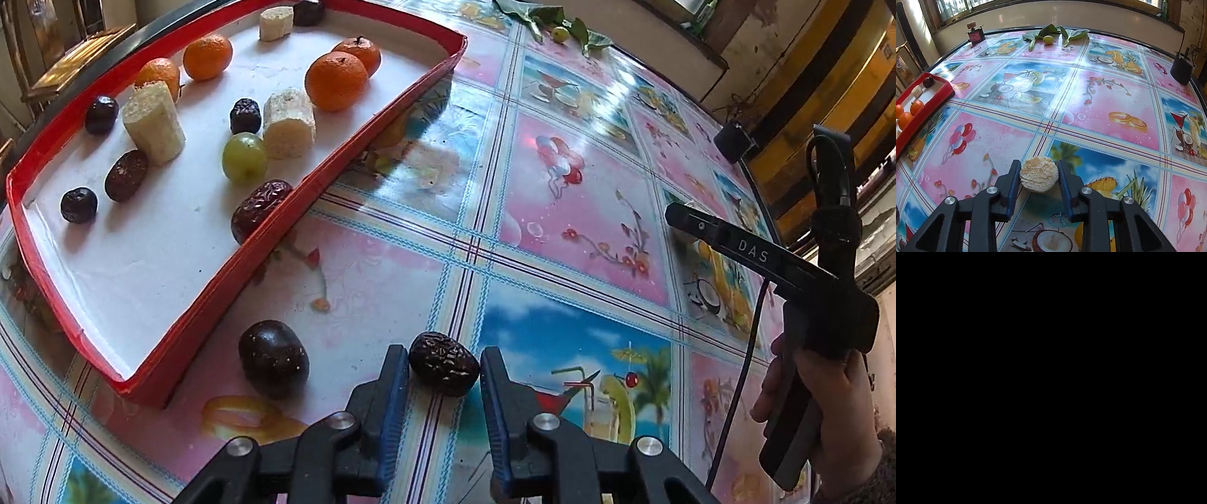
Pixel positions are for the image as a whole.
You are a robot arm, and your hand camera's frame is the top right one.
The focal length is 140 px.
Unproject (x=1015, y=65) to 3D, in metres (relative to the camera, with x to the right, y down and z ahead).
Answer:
(-0.063, -0.111, 0.237)

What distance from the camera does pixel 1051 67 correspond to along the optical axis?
0.223 meters

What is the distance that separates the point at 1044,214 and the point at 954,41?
186.7 centimetres

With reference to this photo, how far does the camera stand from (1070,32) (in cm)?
31.5

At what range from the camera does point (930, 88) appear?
0.230m

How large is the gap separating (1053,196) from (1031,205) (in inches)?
0.78

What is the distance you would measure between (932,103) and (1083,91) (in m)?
0.230

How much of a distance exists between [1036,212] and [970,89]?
21.1cm

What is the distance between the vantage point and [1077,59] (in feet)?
0.778

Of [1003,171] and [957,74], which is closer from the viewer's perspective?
[1003,171]

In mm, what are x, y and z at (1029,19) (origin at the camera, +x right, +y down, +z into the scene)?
(-153, -867, 898)

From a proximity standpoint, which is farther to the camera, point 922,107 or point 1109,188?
point 922,107

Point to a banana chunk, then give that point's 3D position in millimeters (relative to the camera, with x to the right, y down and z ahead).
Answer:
[1039, 177], at (-8, 37, 96)

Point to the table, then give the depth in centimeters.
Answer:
(1097, 105), 16.6 centimeters

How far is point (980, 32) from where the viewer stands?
366mm

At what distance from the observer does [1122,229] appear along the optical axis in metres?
0.051

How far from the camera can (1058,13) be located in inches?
32.07

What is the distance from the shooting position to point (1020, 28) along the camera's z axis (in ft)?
1.318
